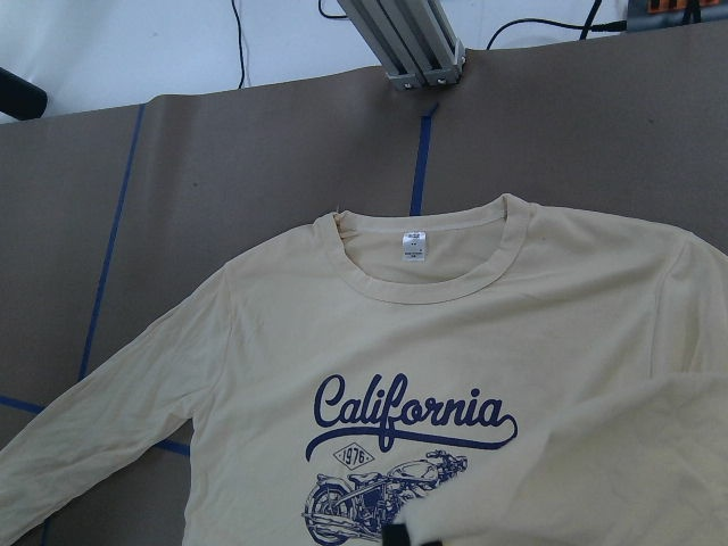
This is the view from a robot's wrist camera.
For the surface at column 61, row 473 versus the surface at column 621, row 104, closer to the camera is the surface at column 621, row 104.
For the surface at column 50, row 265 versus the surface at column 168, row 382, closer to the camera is the surface at column 168, row 382.
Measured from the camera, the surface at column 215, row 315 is 547 millimeters away.
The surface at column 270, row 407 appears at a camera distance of 493 millimeters.
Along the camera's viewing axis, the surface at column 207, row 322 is 550 millimeters out.
